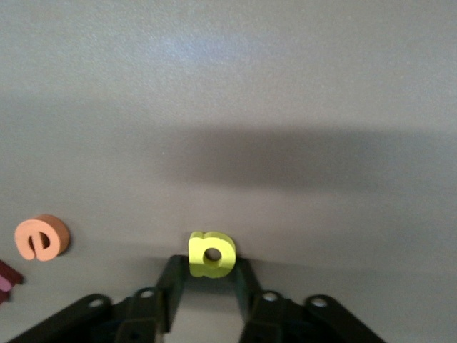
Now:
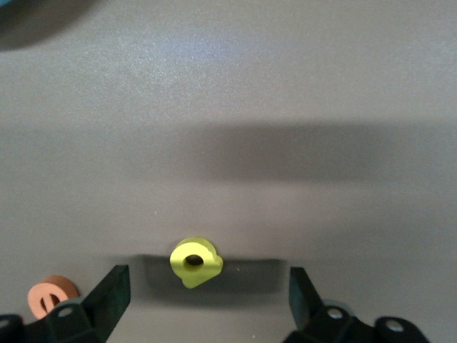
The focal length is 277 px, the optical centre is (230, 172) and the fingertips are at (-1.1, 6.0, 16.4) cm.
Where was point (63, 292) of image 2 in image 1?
[55, 233]
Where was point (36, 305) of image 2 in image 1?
[22, 242]
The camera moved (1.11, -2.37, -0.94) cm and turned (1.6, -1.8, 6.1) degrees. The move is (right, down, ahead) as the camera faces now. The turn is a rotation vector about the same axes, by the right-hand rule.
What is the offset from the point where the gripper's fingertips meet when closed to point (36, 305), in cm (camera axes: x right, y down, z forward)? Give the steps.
Match in image 1: (22, 242)
Lens distortion: small
Without the rotation = (22, 242) rotated by (-1.6, 1.8, -6.1) degrees = (42, 270)
Disparity in y = 270 - 305 = -35 px
Pixels from centre = 270 - 172 = 98 px
Depth = (focal length · move down - pixels from centre · move ahead) / disparity = (277 · (-2.37) - 98 · (-0.94)) / (-35) = (-656.49 - (-92.12)) / (-35) = -564.37 / (-35) = 16.1 cm
Right of the camera = (x - centre x) · depth / focal length = (36 - 230) · 16.1 / 277 = -11.3 cm
Down from the camera = (y - centre y) · depth / focal length = (305 - 172) · 16.1 / 277 = 7.7 cm
Offset = (right, down, depth) - fingertips = (-11.3, 7.7, 16.1) - (-1.1, 6.0, 16.4) = (-10.2, 1.7, -0.3) cm
Between the fingers? no
